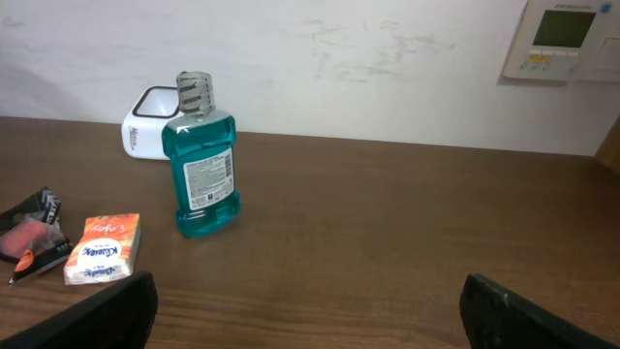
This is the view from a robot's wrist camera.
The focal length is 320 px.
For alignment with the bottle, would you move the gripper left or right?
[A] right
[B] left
B
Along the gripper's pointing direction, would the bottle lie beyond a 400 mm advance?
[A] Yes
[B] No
B
